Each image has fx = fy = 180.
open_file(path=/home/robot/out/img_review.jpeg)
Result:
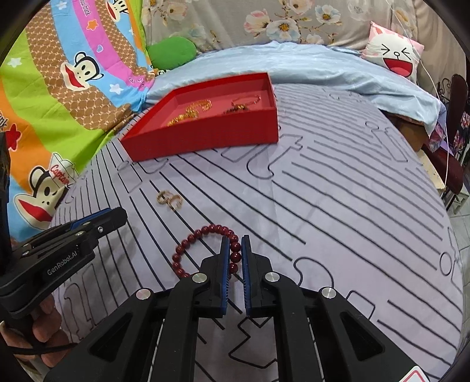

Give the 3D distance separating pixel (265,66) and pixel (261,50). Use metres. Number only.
0.525
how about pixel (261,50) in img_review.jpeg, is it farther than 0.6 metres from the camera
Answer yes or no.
Yes.
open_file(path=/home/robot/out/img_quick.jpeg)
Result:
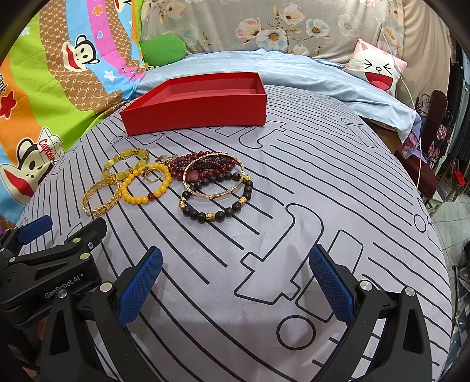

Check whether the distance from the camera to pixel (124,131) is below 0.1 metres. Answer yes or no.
No.
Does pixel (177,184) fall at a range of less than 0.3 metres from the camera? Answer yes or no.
Yes.
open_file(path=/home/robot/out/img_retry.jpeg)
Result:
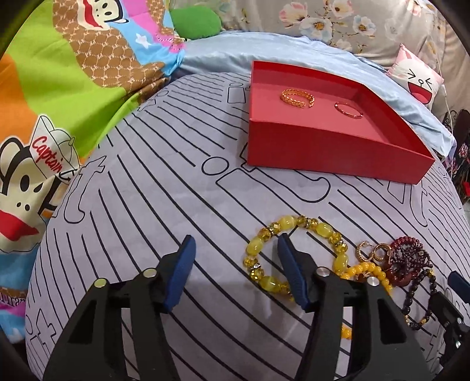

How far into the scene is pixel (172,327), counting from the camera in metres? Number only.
0.086
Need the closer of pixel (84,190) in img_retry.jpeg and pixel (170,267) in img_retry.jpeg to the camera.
pixel (170,267) in img_retry.jpeg
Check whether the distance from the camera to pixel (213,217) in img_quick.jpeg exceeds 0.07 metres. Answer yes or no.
Yes.
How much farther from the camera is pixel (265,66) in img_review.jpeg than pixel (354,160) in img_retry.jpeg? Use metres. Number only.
0.315
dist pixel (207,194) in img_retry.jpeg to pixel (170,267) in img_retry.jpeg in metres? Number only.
0.079
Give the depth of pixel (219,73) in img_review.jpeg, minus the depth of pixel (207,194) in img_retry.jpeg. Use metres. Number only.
0.319
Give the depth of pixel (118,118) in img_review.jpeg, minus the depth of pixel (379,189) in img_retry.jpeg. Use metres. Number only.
0.297
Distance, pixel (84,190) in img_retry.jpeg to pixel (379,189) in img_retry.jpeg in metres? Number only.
0.324
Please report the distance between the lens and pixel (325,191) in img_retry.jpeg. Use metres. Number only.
0.150
